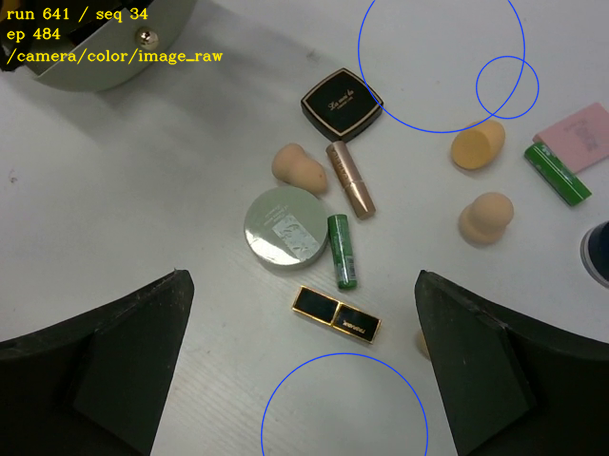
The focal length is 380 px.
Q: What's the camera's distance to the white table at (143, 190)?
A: 38.7 centimetres
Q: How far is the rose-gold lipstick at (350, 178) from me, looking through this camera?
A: 35.5 centimetres
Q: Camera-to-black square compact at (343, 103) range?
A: 37.9 centimetres
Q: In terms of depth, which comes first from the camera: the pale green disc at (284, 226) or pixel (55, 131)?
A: The pale green disc at (284, 226)
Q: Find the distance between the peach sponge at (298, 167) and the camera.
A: 34.7 centimetres
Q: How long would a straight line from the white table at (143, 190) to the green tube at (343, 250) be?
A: 21.6 centimetres
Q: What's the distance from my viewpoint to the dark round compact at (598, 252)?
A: 31.6 centimetres
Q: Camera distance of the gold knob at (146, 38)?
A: 38.0 centimetres
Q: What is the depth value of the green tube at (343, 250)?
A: 33.6 centimetres
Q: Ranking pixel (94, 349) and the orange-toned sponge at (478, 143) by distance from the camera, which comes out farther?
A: The orange-toned sponge at (478, 143)
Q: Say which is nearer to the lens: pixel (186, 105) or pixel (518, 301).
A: Pixel (518, 301)
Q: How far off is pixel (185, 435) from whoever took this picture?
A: 31.5 centimetres
